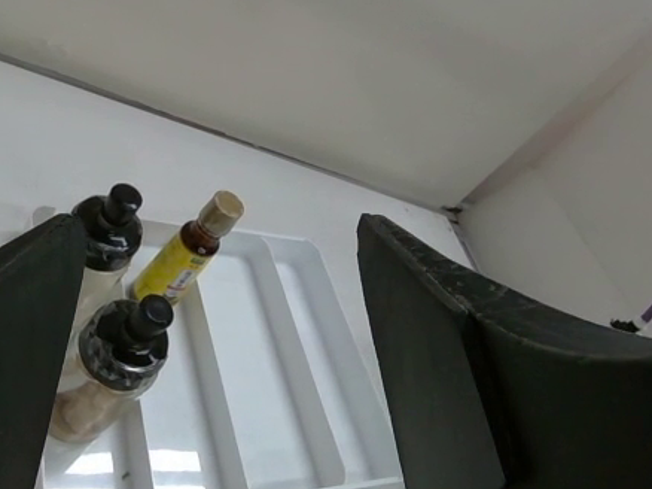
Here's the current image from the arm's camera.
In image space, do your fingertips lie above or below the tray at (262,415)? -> above
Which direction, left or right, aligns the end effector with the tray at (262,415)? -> right
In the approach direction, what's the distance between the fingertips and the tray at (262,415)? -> 7.4 cm
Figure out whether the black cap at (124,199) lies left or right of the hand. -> left
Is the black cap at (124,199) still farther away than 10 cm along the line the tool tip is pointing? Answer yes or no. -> yes
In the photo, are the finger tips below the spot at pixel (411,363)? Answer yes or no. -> no
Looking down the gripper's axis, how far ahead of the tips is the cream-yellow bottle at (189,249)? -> 16.6 cm
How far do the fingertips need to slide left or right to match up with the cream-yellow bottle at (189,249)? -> left by 3.7 cm
